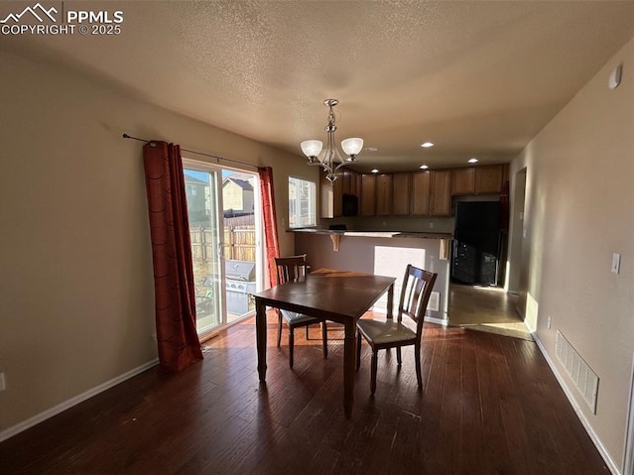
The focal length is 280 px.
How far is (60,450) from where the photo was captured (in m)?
1.65

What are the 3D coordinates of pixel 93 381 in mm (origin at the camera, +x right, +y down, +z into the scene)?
(-1705, 1098, 2140)

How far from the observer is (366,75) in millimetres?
1904

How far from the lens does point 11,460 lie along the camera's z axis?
5.17 ft

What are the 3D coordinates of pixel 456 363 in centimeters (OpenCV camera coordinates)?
(129, 116, 259)

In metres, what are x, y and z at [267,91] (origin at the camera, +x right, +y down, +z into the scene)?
(-0.38, -1.13, 2.17)

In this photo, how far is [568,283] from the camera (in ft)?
7.35

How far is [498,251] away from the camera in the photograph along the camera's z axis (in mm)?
5225

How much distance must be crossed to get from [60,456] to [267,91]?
2686mm

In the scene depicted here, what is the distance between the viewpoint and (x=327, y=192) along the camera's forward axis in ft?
17.0

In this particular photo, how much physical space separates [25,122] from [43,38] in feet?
1.72

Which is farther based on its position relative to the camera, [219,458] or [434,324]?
[434,324]

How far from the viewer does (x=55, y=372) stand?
6.31 feet

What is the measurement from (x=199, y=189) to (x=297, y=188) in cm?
198

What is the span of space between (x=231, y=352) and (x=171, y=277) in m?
0.96

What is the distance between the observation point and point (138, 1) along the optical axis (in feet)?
4.19

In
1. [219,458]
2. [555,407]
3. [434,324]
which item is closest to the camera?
[219,458]

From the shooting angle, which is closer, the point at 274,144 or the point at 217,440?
the point at 217,440

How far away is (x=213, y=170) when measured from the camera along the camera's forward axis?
3119 mm

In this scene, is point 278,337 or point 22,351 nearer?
point 22,351

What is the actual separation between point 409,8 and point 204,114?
6.68 feet

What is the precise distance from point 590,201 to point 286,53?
7.27 feet

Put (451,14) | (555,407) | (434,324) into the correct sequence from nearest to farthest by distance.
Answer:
(451,14), (555,407), (434,324)
